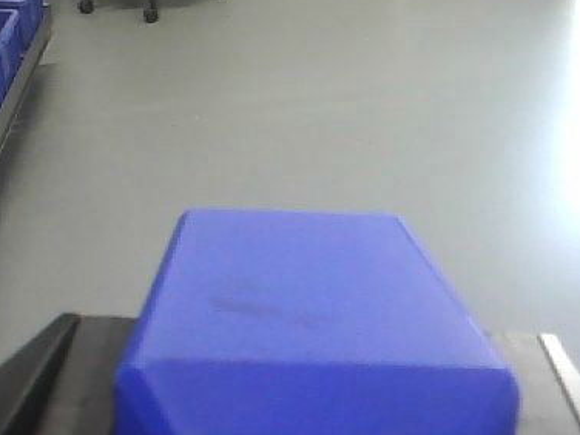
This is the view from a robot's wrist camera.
What's the depth to the surface at [434, 5]?
(A) 1.86 metres (B) 4.69 metres (C) 7.45 metres (D) 2.96 metres
=> (D)
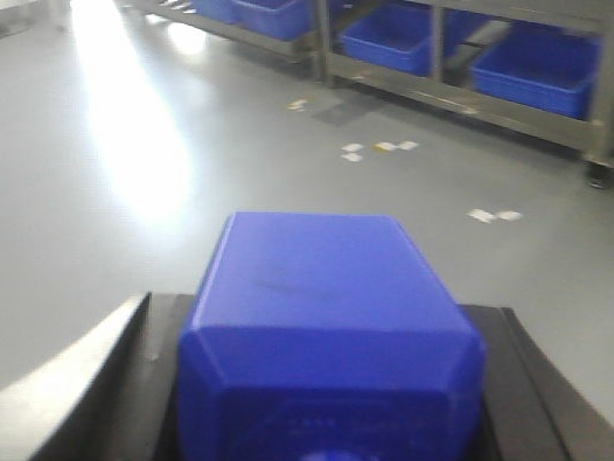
What's the depth to the surface at [421, 360]?
(A) 0.20 metres (B) 0.05 metres (C) 0.08 metres (D) 0.13 metres
=> (C)
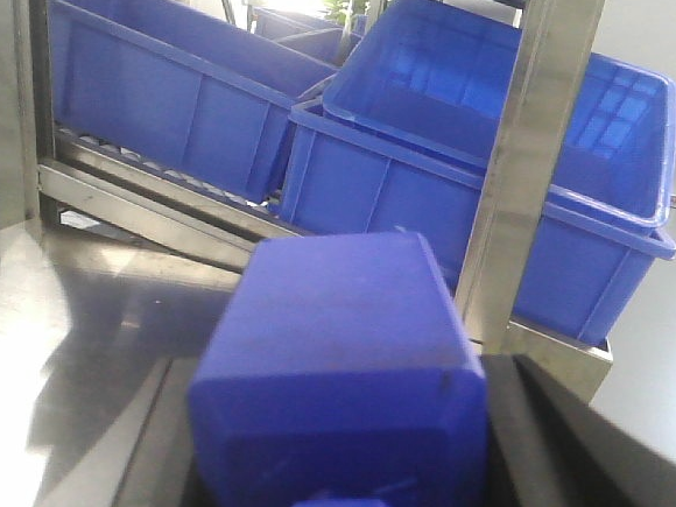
What's the depth to the surface at [149, 474]?
(A) 0.05 metres (B) 0.08 metres
=> (B)
